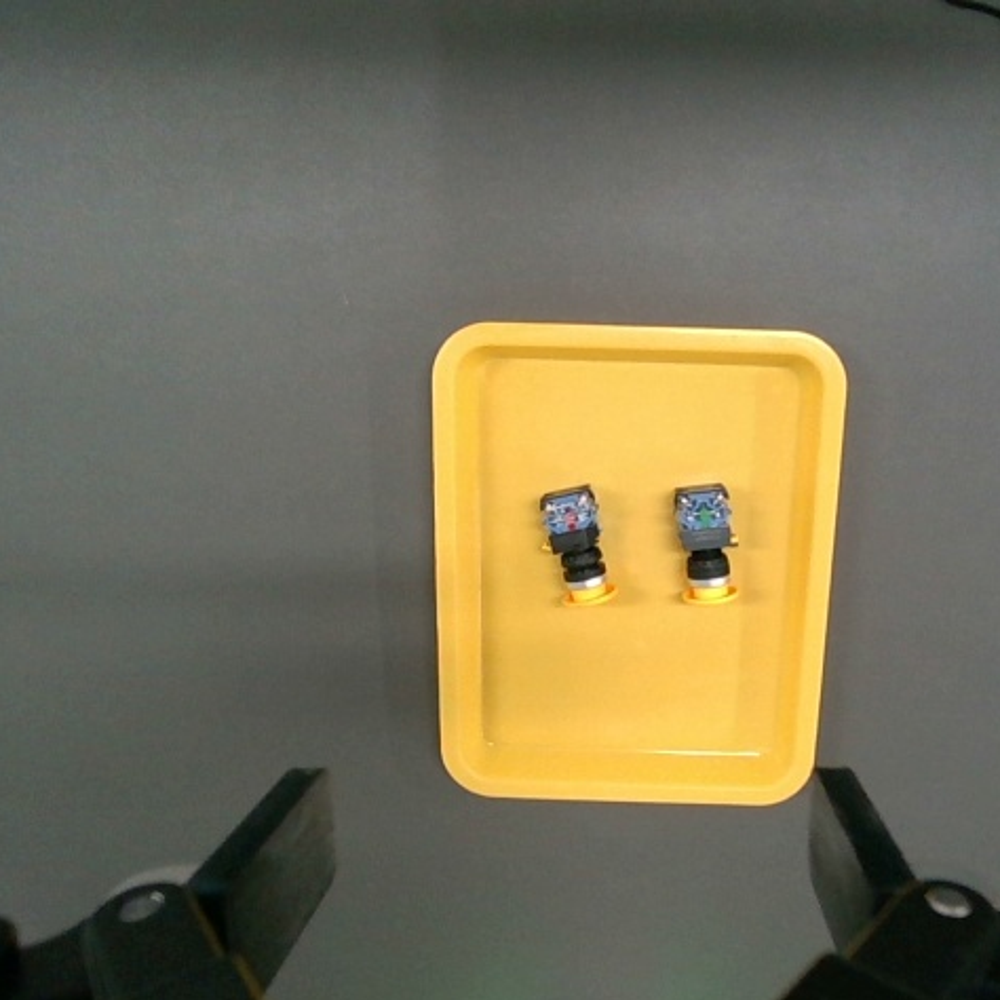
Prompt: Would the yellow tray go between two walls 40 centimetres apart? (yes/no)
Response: yes

